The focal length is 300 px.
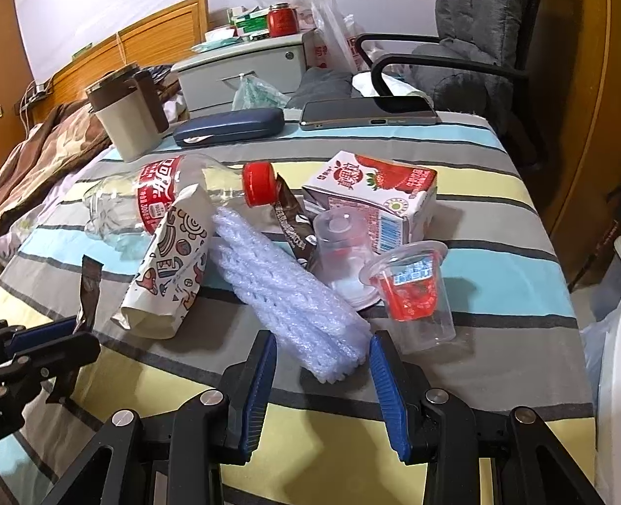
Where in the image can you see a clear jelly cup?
[416,293]

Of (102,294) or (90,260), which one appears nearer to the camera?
(90,260)

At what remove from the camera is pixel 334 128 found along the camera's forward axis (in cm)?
31.8

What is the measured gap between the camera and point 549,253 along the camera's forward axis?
0.504ft

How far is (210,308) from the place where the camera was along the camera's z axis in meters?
0.17

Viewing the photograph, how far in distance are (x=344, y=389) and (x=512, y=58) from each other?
543 mm

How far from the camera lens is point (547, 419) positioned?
89 mm

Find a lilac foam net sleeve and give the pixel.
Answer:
[288,293]

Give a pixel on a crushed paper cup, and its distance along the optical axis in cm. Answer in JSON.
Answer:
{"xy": [170, 264], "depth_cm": 14.3}

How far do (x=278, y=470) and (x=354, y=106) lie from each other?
365 mm

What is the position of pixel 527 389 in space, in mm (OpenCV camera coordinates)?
(100, 62, 102)

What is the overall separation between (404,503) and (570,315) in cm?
13.1

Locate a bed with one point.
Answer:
(8, 195)

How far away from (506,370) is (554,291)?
0.209 ft

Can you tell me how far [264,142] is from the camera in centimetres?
31.6

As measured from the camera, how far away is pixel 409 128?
0.30 metres

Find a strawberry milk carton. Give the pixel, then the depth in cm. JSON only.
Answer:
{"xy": [376, 205], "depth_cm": 16.0}

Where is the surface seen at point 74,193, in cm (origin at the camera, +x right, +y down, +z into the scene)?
(-34.9, -9.1, 34.1)

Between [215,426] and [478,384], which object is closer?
[215,426]

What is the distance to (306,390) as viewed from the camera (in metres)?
0.13

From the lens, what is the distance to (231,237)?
0.514 feet

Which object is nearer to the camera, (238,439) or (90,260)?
(238,439)
